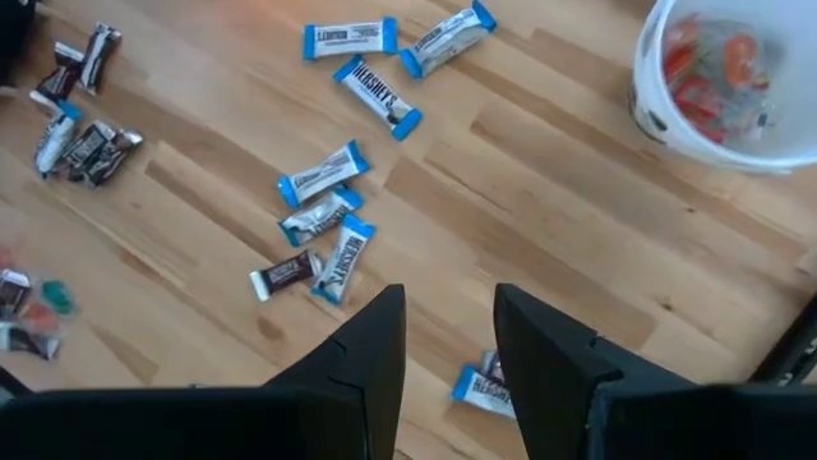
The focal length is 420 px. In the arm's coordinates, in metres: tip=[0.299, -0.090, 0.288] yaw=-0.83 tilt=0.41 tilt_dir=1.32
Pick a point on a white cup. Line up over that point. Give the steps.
White cup: at (728, 83)
Going straight down, the gripper lands at: (500, 243)
Error right in the image ≈ 0.176 m
Error up in the image ≈ 0.129 m
Image right, in the arm's axes = (cos(yaw), sin(yaw)) = (cos(-0.83), sin(-0.83)) = (0.675, -0.738)
Image up, in the arm's axes = (-sin(yaw), cos(yaw)) = (0.738, 0.675)
Move = error right · image right + error up · image up = 0.176 · (0.675, -0.738) + 0.129 · (0.738, 0.675) = (0.214, -0.043) m
New position = tip + move = (0.299, -0.090) + (0.214, -0.043) = (0.513, -0.133) m
Distance to move = √(0.214² + (-0.043)²) = 0.218 m
Lined up to begin with (within 0.02 m)? 0.218 ≥ 0.02, so no
